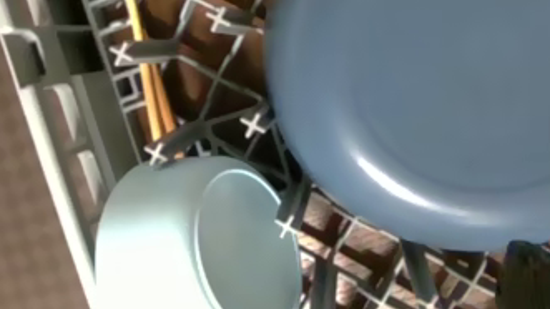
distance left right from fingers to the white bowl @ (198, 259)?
Best guess: 0.5 in to the left.
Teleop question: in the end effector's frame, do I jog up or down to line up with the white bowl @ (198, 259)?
You'd move down.
